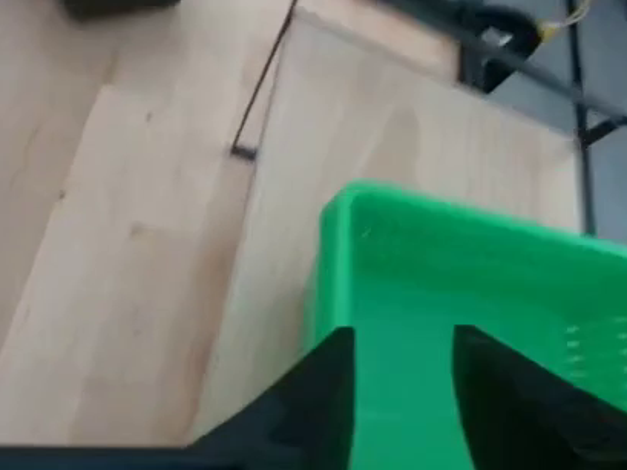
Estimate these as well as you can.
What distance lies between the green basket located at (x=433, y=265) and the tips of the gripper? 8.4 cm
